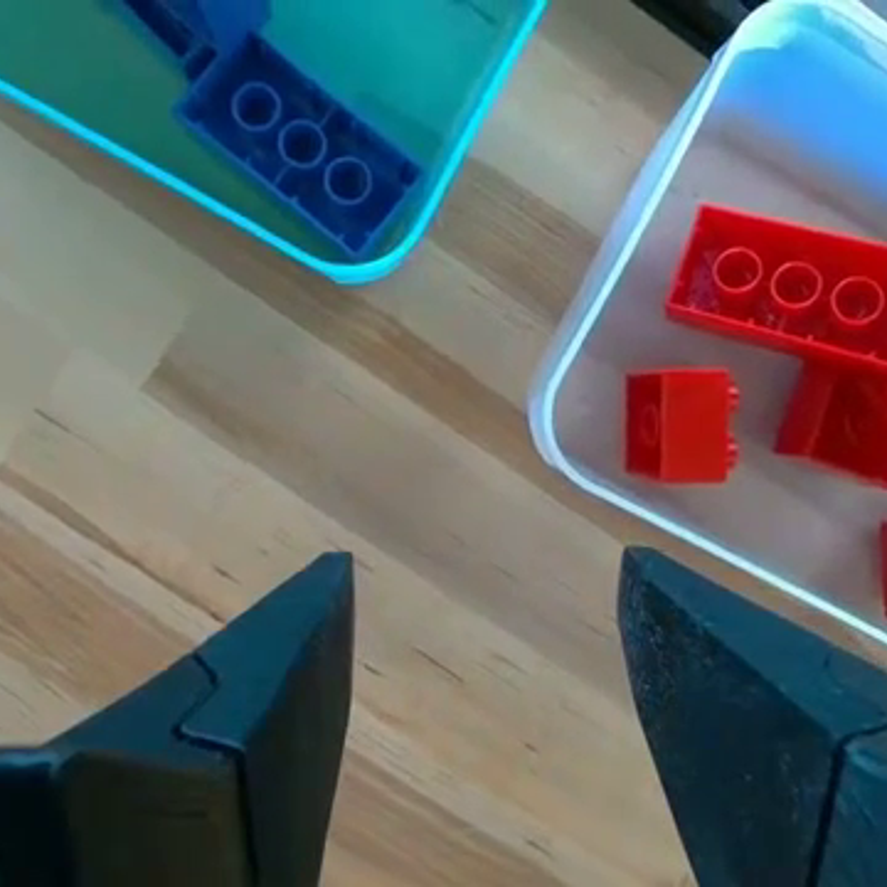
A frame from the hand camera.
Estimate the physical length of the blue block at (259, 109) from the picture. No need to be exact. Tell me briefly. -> The longest side of the blue block at (259, 109) is approximately 6 centimetres.
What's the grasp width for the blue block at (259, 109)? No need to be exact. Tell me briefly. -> The blue block at (259, 109) is roughly 3 centimetres across.
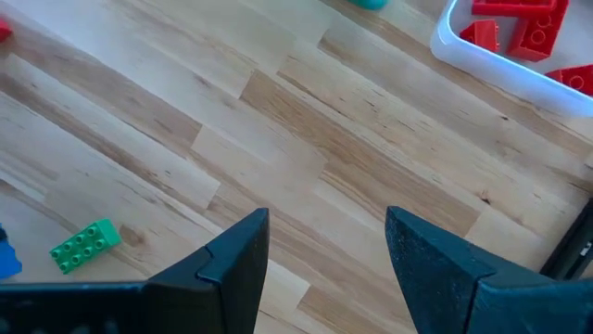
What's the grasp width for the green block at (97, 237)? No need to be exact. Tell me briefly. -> The green block at (97, 237) is roughly 3 centimetres across.
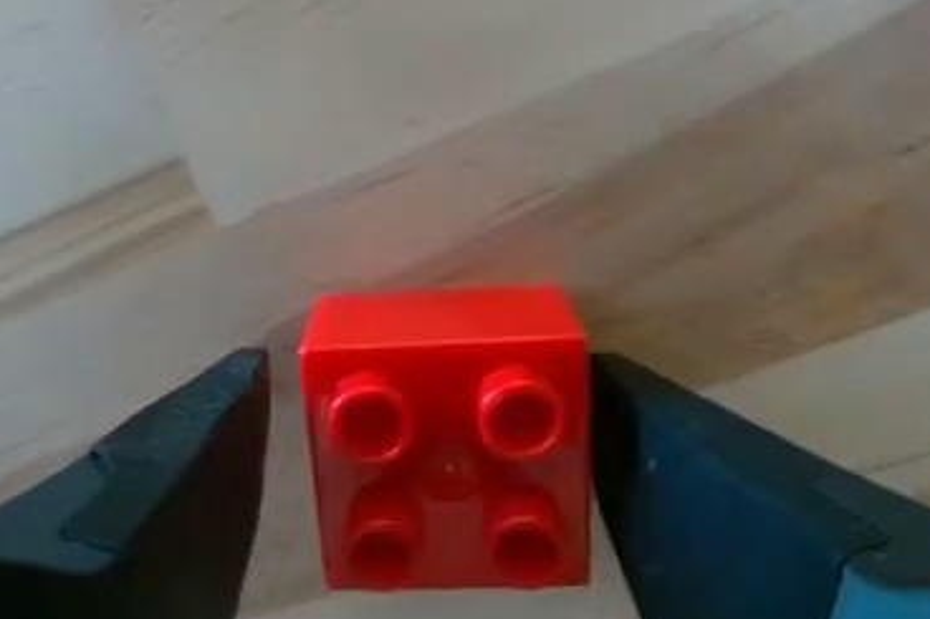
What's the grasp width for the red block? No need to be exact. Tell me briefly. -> The red block is roughly 3 centimetres across.
